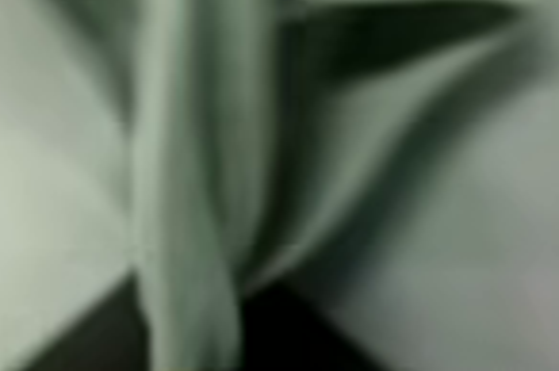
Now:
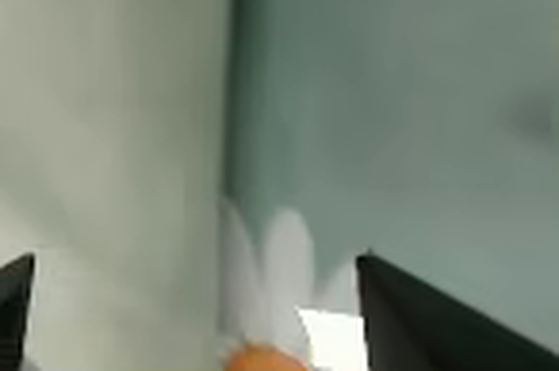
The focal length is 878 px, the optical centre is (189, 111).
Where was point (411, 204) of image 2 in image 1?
out of view
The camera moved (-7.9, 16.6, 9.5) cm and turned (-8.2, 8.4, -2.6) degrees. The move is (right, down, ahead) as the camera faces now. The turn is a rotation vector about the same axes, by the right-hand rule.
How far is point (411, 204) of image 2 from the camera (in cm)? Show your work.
In image 1: out of view, so can't triangulate
Estimated depth ≈ 17.6 cm
